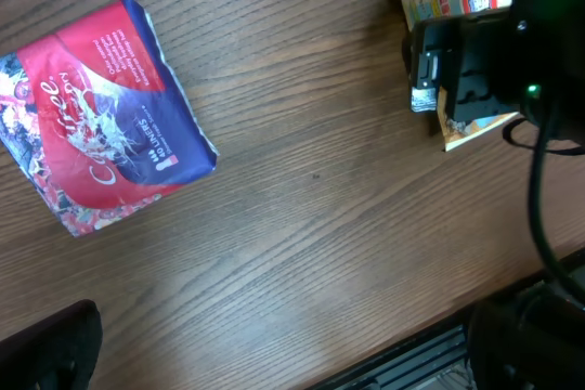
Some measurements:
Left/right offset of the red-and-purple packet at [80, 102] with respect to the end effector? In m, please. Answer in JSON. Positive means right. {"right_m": -0.130}
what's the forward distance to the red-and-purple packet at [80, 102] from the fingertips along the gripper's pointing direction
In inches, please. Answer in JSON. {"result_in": 6.4}
